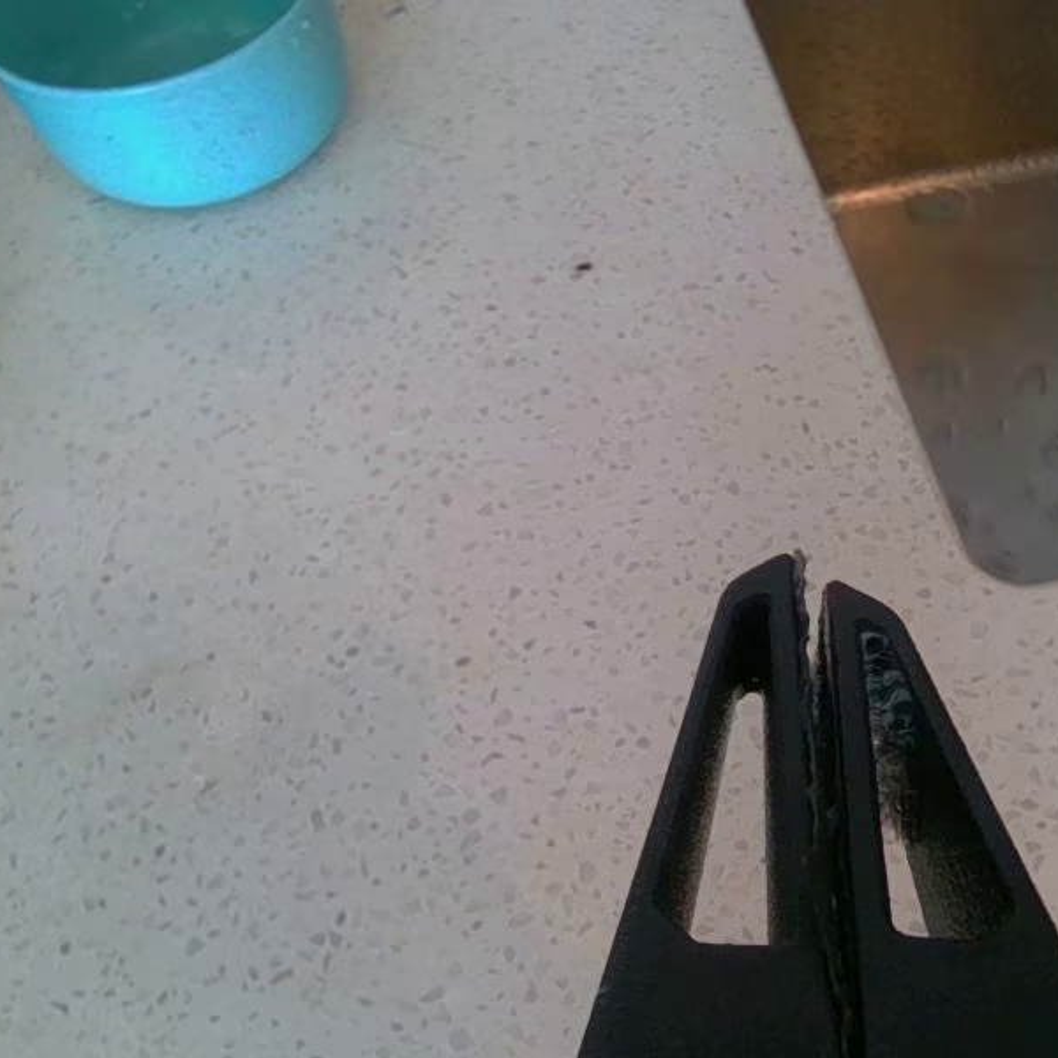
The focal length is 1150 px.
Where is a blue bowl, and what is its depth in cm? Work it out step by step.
Position in the image: (180, 94)
Endpoints: (18, 104), (344, 104)
Size in the image = 344 - 18 = 326 px
Physical size ≈ 9.9 cm
Distance from the camera = focal length · physical size / size in the image = 1150 · 9.9 / 326 = 34.9 cm
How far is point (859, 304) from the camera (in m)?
0.361
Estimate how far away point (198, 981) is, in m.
0.267
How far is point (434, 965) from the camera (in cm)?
26.6
